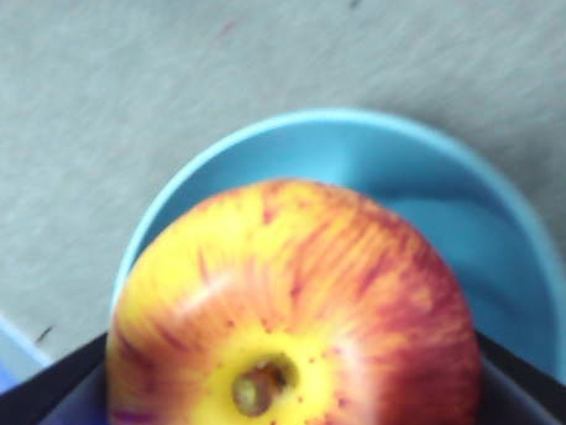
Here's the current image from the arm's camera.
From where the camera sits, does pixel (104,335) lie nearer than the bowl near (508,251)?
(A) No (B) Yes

B

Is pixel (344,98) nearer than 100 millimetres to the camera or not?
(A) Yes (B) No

B

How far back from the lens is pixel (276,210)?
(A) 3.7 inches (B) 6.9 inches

A

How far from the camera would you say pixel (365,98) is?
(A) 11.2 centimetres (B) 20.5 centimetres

B

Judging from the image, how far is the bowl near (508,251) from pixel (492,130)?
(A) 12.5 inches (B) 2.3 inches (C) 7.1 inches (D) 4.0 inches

B

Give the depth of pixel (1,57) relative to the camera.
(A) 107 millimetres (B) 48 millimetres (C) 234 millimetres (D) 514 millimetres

C

